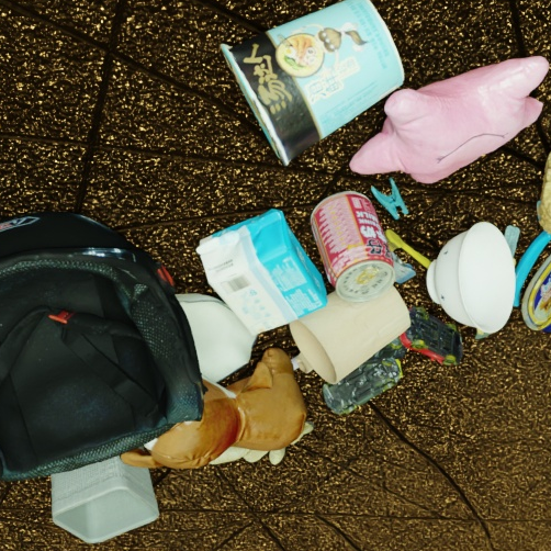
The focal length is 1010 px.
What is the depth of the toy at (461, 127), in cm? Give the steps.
Edge pixels: (351, 158), (542, 104)
True size parallel to the image plane ≈ 17.9 cm
Apparent size = sqrt((542 - 351)^2 + (158 - 104)^2) = 198 px
Depth = focal length * true size / apparent size = 1010 * 17.9 / 198 = 91.3 cm
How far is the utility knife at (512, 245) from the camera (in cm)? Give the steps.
Edge pixels: (517, 225), (486, 338)
True size parallel to the image plane ≈ 13.7 cm
Apparent size = sqrt((517 - 486)^2 + (338 - 225)^2) = 117 px
Depth = focal length * true size / apparent size = 1010 * 13.7 / 117 = 118.3 cm
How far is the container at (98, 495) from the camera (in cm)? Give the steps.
Edge pixels: (51, 516), (152, 487)
True size parallel to the image plane ≈ 11.5 cm
Apparent size = sqrt((152 - 51)^2 + (516 - 487)^2) = 105 px
Depth = focal length * true size / apparent size = 1010 * 11.5 / 105 = 110.6 cm
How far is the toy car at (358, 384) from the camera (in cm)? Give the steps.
Edge pixels: (326, 405), (401, 365)
True size parallel to the image plane ≈ 10.4 cm
Apparent size = sqrt((401 - 326)^2 + (405 - 365)^2) = 85 px
Depth = focal length * true size / apparent size = 1010 * 10.4 / 85 = 123.6 cm
